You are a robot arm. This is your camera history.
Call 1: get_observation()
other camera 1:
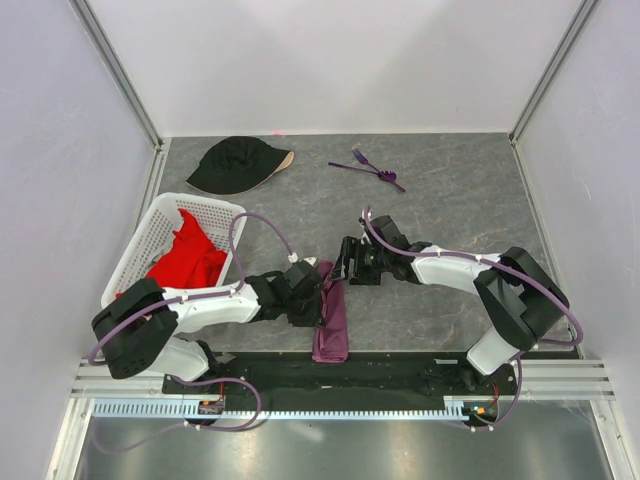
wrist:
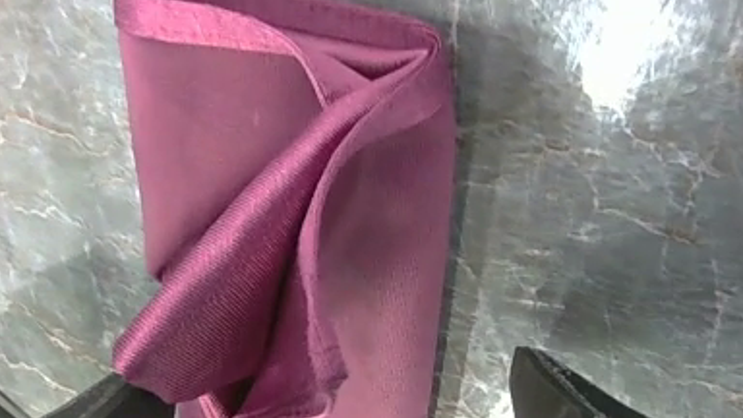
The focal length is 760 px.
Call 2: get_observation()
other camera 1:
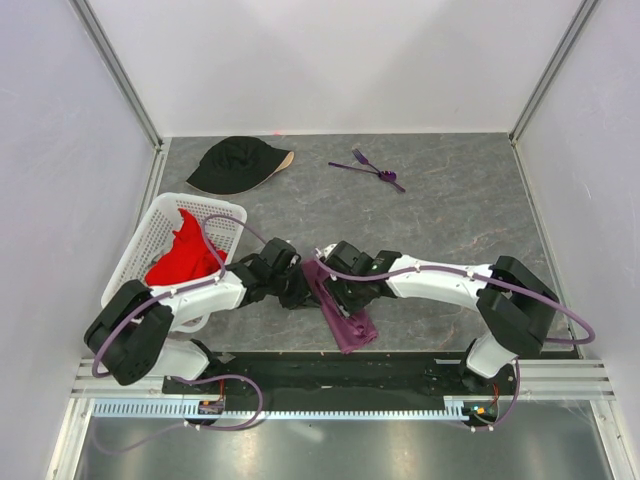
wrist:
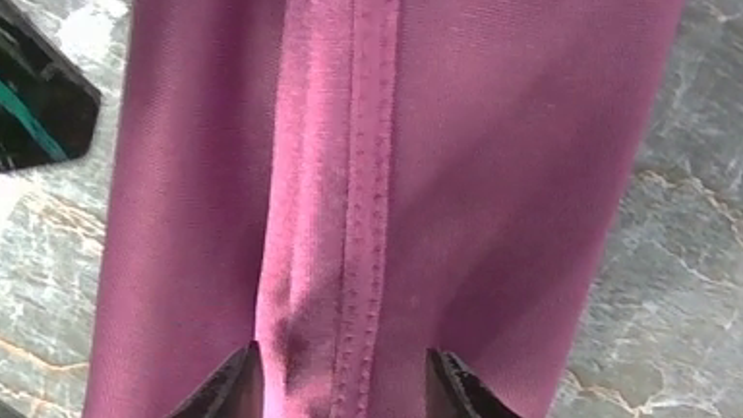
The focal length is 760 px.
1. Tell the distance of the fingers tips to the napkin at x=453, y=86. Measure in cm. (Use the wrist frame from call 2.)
Measured from the fingertips, the napkin at x=453, y=86 is 5.8 centimeters away.
